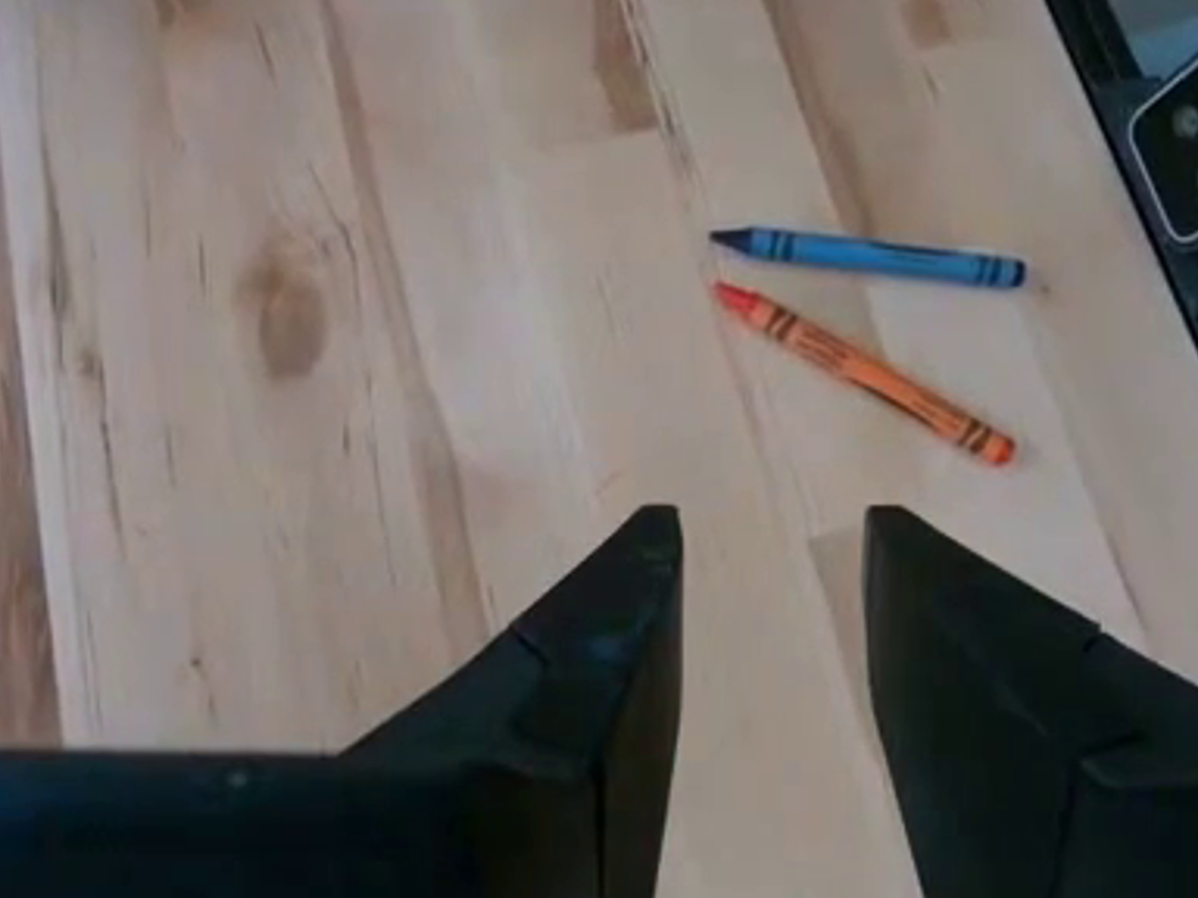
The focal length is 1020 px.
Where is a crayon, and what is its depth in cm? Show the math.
Pixel: (812, 341)
Opposite edges: (715, 286), (1012, 457)
Apparent size = sqrt((1012 - 715)^2 + (457 - 286)^2) = 343 px
Real size: about 9.5 cm
Depth = focal length * real size / apparent size = 1020 * 9.5 / 343 = 28.3 cm
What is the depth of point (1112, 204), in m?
0.312
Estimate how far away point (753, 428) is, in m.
0.274
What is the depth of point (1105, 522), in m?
0.280
